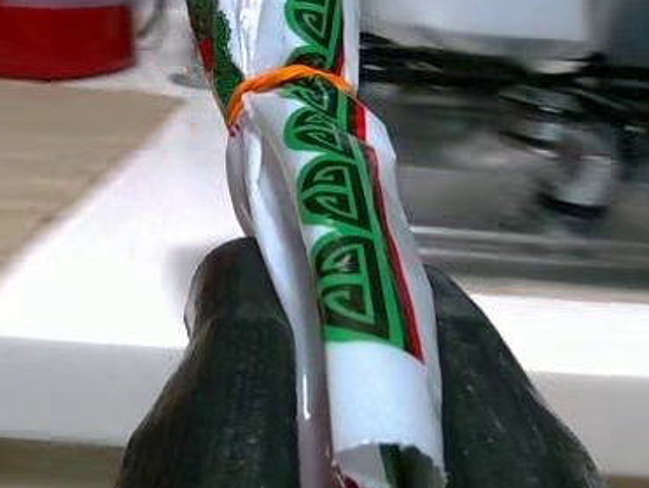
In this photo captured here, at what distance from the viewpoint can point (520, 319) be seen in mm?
215

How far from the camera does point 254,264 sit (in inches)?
3.01

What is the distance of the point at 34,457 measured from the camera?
21.1cm

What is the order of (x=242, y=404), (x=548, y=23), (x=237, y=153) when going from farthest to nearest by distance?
1. (x=548, y=23)
2. (x=237, y=153)
3. (x=242, y=404)

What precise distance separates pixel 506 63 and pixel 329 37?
41.6cm

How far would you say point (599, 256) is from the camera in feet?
0.813

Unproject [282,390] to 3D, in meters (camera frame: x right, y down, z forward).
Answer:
(-0.004, 0.013, 0.063)

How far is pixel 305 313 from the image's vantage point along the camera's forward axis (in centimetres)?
6.9

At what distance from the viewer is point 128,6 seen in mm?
554

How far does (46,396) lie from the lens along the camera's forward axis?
0.648ft

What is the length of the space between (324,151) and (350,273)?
1.9cm

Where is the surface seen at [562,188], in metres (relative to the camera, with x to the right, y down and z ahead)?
(0.090, -0.021, 0.275)

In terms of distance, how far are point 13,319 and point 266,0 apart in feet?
0.393

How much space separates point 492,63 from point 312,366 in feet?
1.565

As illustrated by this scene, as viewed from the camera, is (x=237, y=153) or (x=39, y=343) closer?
(x=237, y=153)

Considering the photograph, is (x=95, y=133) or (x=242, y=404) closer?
(x=242, y=404)

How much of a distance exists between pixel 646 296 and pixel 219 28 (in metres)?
0.170

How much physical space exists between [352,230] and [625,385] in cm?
16.3

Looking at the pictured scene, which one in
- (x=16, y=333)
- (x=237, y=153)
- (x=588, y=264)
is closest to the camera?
(x=237, y=153)

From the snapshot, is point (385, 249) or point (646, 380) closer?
point (385, 249)

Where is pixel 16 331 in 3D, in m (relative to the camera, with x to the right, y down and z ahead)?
(-0.085, 0.024, 0.189)

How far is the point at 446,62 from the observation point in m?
0.510

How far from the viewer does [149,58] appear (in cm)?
61.2
